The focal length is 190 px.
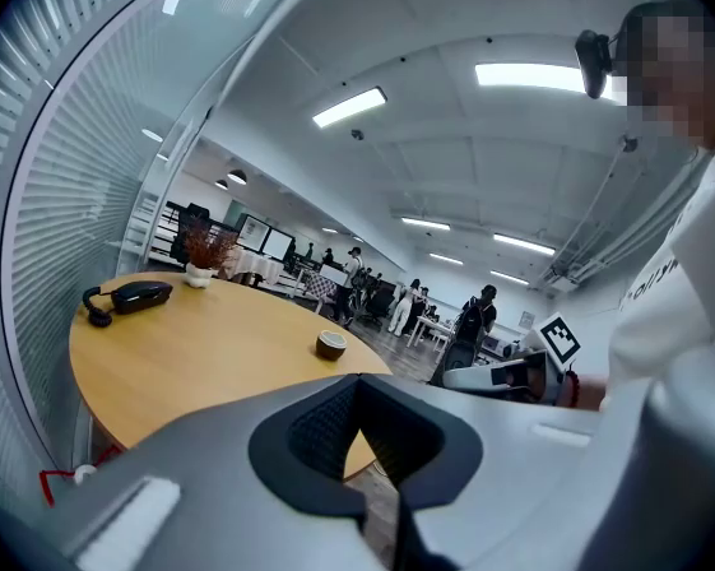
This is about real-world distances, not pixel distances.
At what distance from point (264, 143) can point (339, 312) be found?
11.935 feet

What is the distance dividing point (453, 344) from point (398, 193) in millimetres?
4296

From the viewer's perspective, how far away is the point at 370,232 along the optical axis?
544.5 centimetres

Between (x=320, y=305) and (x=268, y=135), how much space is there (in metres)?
3.375

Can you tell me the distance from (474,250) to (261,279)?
6.088 metres

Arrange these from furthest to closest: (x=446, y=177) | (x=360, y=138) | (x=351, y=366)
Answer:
(x=446, y=177), (x=360, y=138), (x=351, y=366)

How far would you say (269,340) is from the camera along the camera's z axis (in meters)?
0.552

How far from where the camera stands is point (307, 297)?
461.1 centimetres

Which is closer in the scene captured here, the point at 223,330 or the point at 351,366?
the point at 223,330

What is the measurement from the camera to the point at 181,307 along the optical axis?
0.455 metres

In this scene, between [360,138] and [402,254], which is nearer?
[360,138]

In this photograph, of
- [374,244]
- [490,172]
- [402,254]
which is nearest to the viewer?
[490,172]

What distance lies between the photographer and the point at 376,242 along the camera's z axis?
573.4 cm

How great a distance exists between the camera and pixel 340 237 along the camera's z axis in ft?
17.742

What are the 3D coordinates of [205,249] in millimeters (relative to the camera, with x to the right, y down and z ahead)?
(-576, -136, 616)

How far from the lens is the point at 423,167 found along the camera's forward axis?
363.3 centimetres

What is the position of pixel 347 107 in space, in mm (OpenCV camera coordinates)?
(-129, -2158, 1826)

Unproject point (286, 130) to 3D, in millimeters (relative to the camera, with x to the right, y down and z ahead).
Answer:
(-1349, -2905, 2902)

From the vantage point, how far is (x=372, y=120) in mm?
2869

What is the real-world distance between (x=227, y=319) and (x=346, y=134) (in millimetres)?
4359

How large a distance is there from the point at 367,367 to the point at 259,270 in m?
2.434

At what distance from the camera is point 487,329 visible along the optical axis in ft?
6.579

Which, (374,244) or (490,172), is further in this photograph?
(374,244)
